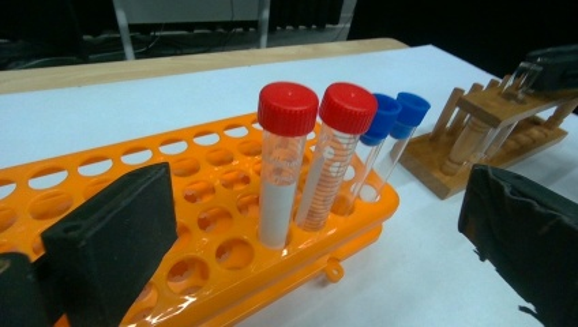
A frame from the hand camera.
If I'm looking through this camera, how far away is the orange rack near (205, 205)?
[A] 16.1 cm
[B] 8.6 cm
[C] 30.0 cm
[A] 16.1 cm
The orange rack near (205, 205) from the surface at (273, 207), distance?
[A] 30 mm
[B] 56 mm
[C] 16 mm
[B] 56 mm
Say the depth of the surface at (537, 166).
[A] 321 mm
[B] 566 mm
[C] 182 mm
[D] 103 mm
[A] 321 mm
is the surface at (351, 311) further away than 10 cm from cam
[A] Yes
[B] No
[A] Yes
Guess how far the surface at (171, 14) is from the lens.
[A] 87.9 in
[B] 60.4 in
[B] 60.4 in
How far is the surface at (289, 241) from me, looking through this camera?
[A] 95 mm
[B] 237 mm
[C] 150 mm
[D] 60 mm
[C] 150 mm
